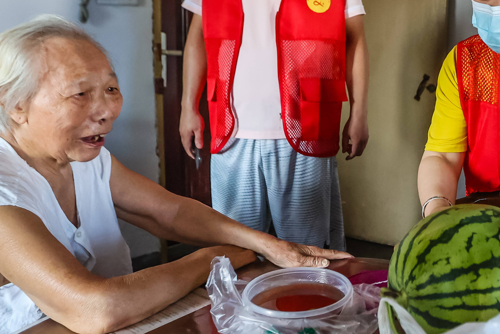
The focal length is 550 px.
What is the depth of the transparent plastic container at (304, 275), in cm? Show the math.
Edges: (242, 294), (353, 294)
Real span ~ 19.9 cm
Span in pixels = 353 - 242 = 111 px
Distance = focal length * real span / span in pixels = 550 * 19.9 / 111 = 98.6 cm
